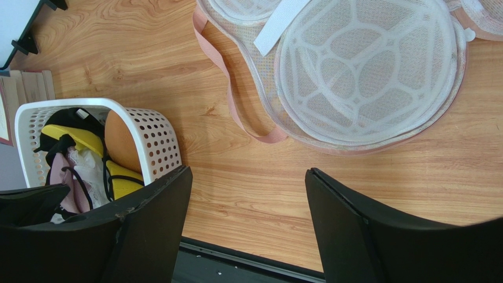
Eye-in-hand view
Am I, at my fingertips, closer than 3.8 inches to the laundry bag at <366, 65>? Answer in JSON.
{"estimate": false}
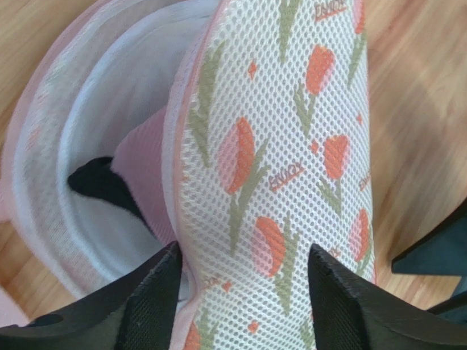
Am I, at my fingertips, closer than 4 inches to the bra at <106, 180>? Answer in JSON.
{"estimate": true}
